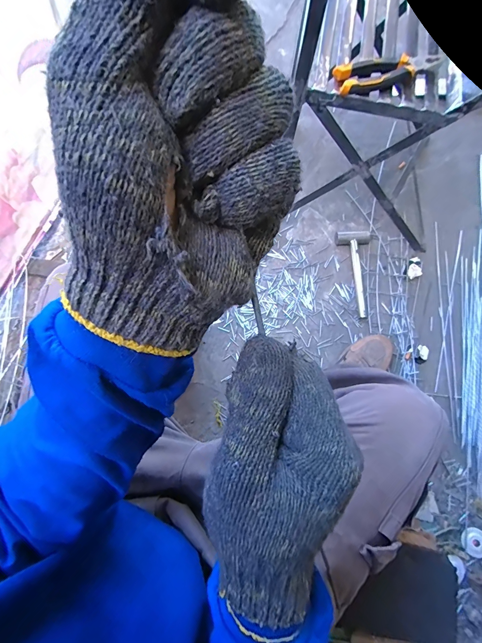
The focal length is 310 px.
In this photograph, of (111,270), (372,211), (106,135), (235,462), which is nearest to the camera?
(106,135)

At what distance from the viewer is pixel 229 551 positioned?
0.505 feet

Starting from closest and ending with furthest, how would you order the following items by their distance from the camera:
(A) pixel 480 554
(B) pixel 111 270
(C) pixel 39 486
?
(B) pixel 111 270 < (C) pixel 39 486 < (A) pixel 480 554

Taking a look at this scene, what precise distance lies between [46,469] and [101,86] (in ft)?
0.652

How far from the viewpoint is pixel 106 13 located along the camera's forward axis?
0.283ft

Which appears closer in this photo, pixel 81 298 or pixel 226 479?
pixel 81 298

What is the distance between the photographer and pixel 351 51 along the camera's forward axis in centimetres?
59.0

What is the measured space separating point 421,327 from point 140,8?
95.8 cm

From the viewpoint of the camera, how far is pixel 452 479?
0.774 m

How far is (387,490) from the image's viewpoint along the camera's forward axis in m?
0.323

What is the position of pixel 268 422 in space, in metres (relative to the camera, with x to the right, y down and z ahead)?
(0.013, 0.048, 0.147)

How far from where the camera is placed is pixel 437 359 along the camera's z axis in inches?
33.39

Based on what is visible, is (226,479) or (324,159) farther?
(324,159)

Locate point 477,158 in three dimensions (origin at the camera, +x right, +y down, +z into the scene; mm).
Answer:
(743, -511, 977)

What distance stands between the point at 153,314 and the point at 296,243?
865 millimetres

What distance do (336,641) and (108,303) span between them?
0.928 m

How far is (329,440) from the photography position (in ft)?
0.484

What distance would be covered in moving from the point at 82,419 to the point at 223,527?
0.297ft

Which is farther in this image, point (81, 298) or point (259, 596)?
point (259, 596)

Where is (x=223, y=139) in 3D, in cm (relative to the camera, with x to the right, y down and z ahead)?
(-0.6, -6.2, 10.6)

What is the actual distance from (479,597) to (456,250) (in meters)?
0.865

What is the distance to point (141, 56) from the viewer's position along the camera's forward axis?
0.093 metres

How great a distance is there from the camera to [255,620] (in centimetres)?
15.8
